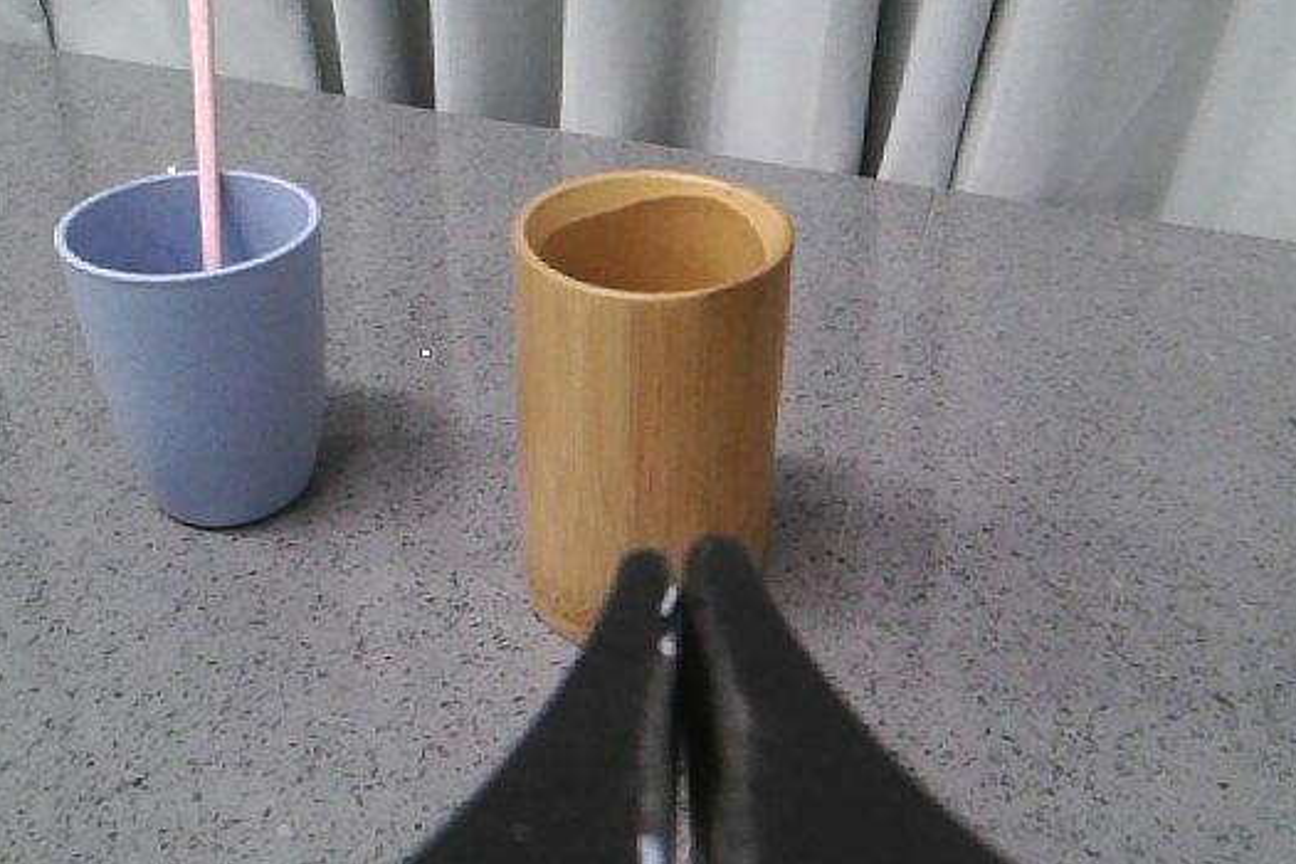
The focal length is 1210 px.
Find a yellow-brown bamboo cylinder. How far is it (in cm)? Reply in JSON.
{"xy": [652, 270], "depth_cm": 38.9}
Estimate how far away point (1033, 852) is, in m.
0.32
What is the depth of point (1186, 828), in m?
0.33
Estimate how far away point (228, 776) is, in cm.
33.1
